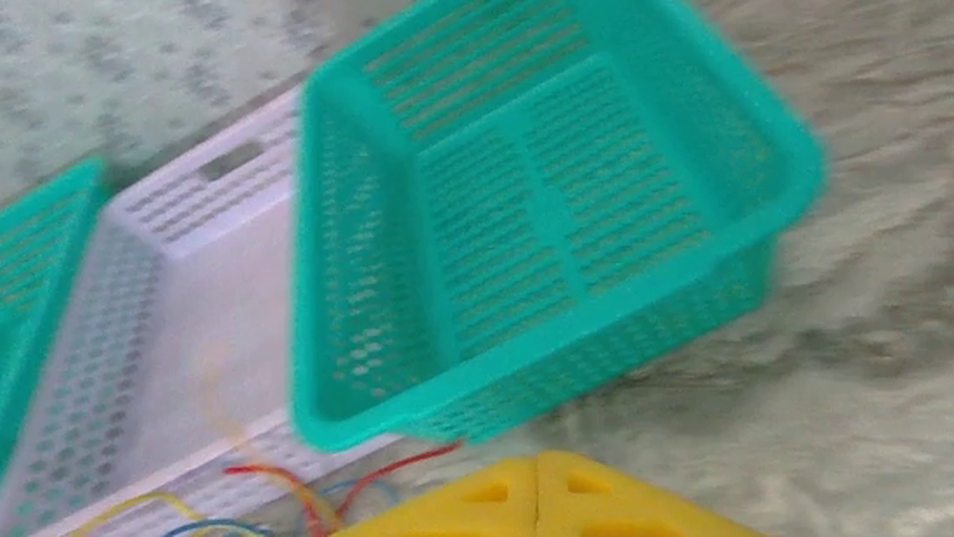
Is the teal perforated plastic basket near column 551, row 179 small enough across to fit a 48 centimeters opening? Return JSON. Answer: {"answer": true}
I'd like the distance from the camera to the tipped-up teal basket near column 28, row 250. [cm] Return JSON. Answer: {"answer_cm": 67.5}
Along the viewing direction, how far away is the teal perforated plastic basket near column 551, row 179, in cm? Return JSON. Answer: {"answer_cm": 48.5}
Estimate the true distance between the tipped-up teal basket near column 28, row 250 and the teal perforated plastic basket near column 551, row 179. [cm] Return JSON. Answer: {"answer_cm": 55.7}
